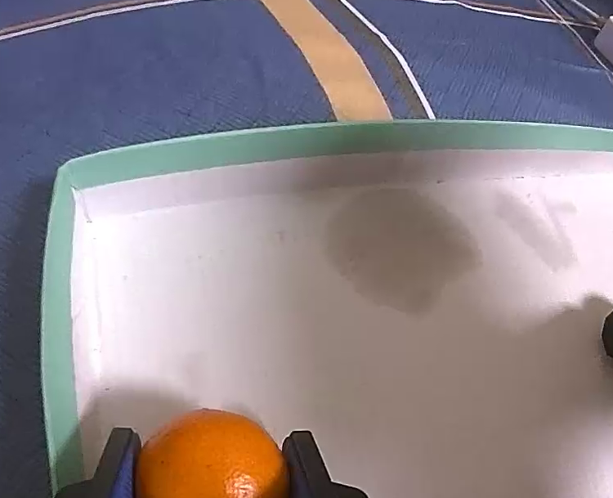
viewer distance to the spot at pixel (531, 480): 14.1 cm.
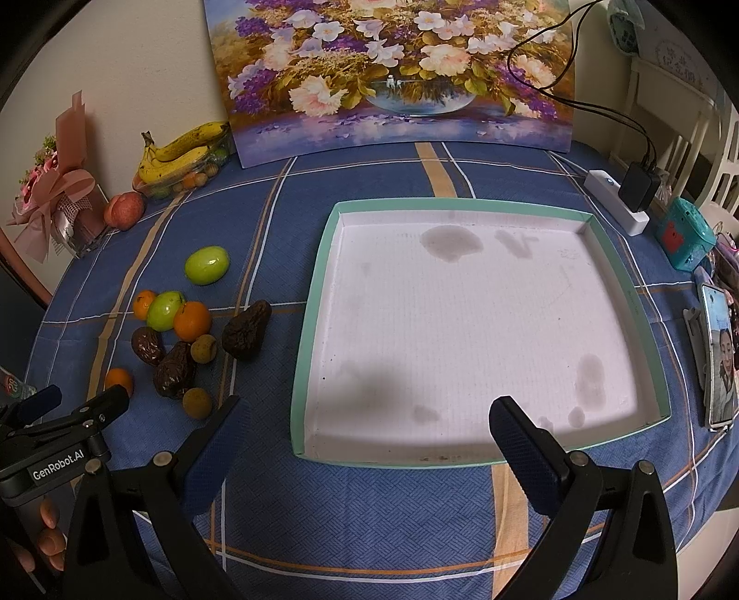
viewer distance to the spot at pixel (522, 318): 20.6 cm.
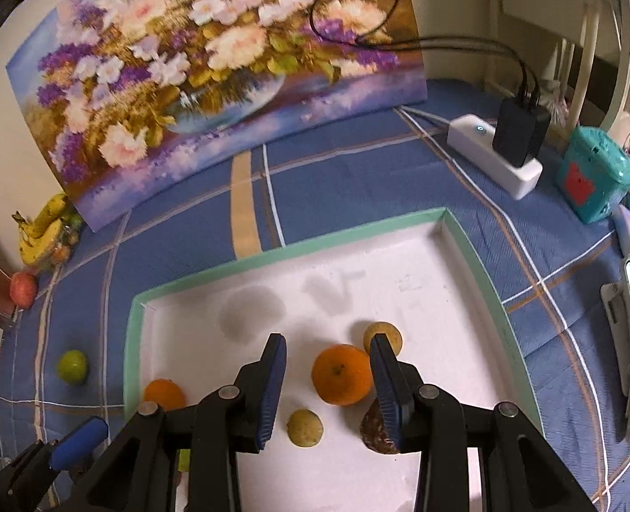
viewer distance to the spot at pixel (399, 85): 31.4 cm.
